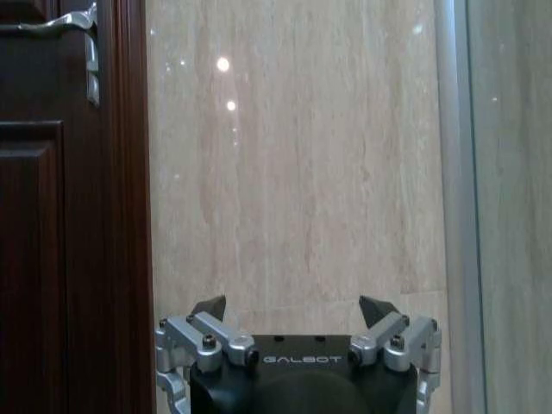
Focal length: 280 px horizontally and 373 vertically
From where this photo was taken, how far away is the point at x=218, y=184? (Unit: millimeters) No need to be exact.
Around 448 mm
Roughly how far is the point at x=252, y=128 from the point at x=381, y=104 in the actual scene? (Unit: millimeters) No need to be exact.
Around 229 mm
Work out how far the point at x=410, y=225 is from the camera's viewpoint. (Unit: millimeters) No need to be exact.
Around 487 mm
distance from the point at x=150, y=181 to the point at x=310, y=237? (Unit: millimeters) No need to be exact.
Around 266 mm
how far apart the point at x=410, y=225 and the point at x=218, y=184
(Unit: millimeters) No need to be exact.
Around 335 mm
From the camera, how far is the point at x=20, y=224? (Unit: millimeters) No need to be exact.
Around 504 mm
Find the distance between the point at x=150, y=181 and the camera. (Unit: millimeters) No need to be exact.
Around 436 mm
